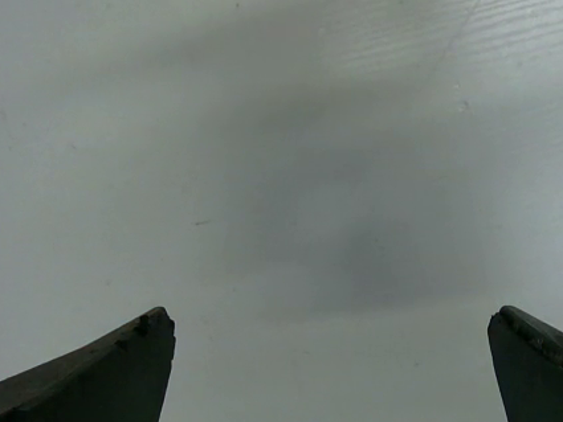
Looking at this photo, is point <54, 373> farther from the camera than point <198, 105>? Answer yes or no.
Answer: No
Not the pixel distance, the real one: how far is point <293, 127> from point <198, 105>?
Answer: Approximately 5.0 centimeters
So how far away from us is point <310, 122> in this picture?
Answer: Approximately 25.8 centimeters
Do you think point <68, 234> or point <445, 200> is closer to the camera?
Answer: Point <445, 200>
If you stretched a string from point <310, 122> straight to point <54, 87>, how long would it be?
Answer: Approximately 13.6 centimeters
